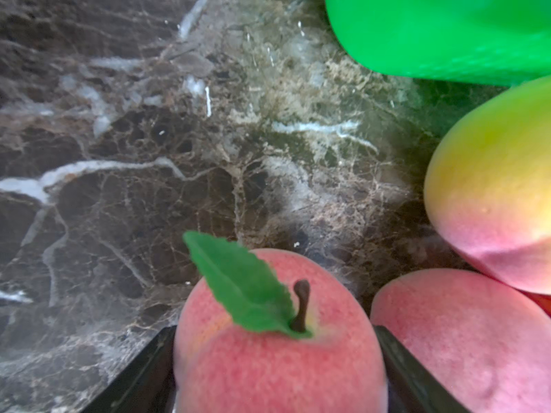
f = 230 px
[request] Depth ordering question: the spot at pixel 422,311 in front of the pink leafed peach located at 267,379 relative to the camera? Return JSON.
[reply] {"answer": false}
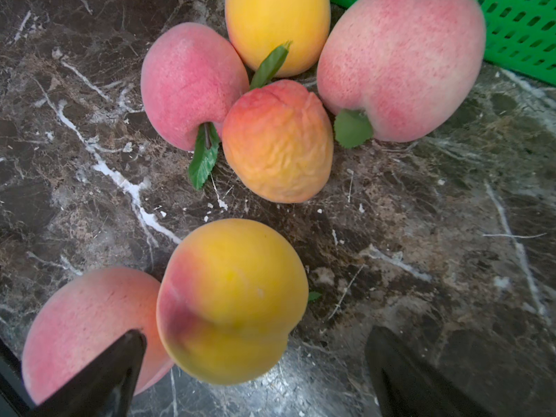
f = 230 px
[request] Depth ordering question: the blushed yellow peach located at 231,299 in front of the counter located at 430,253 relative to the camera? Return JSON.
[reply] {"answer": true}
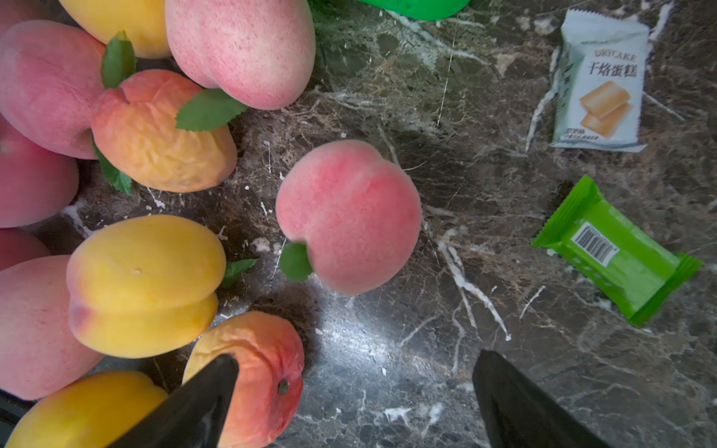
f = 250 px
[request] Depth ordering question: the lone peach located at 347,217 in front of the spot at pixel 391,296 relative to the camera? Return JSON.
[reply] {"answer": true}
